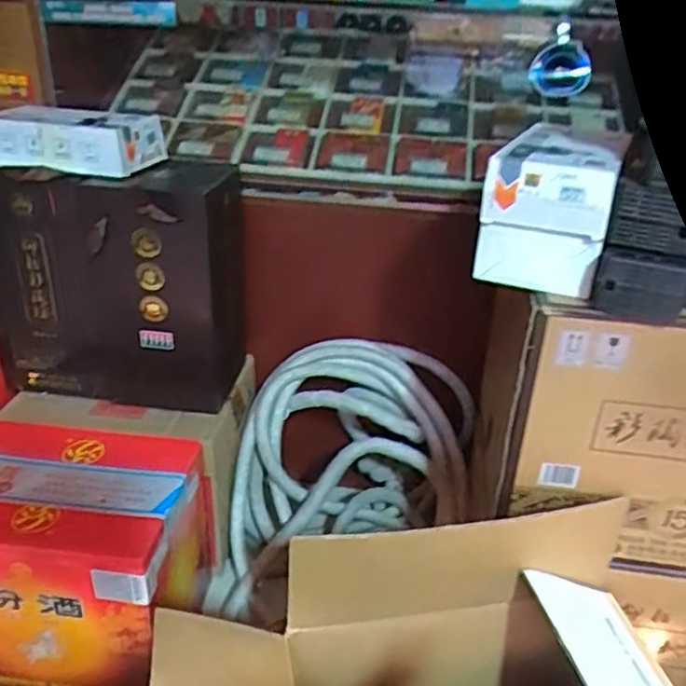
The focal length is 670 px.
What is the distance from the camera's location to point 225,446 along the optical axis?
107.0 centimetres

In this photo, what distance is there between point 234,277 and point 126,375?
0.229m

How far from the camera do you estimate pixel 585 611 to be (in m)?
0.710

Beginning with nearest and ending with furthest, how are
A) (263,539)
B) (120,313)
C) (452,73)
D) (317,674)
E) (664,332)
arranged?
(664,332) → (317,674) → (120,313) → (263,539) → (452,73)

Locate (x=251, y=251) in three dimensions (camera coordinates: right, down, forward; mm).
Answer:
(-167, -167, 1207)

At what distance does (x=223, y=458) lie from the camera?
3.514 feet

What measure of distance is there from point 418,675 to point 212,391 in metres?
0.509

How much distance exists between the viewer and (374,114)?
45.03 inches

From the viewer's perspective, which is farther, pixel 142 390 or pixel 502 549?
pixel 142 390

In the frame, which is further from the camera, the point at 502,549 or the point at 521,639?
the point at 521,639

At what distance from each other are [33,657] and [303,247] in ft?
2.451

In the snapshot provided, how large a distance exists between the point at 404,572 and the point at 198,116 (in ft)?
2.671

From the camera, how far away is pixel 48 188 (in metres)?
0.919

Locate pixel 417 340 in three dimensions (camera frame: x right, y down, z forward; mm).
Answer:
(144, -5, 1291)

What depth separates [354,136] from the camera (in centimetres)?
110.3

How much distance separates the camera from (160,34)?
118.0cm

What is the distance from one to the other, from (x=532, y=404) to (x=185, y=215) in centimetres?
53.3

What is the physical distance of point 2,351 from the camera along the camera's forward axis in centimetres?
108.0

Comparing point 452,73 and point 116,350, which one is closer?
point 116,350

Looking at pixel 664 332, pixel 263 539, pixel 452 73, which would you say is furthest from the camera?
pixel 452 73

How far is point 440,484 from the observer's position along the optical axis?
1.101 meters

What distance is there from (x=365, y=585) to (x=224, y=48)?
39.75 inches

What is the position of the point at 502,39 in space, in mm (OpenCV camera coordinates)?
(471, -894, 1963)
